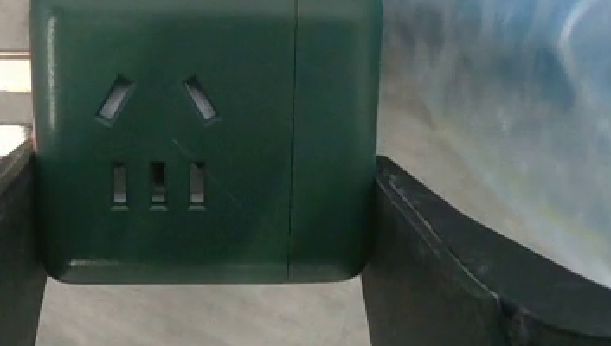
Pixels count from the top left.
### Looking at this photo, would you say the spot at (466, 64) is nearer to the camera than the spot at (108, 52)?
no

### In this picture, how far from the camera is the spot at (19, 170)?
around 12.1 cm

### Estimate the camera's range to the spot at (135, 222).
around 12.3 cm

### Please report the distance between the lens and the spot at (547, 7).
around 11.4 cm

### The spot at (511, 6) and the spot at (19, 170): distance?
around 8.4 cm

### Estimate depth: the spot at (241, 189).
around 12.4 cm

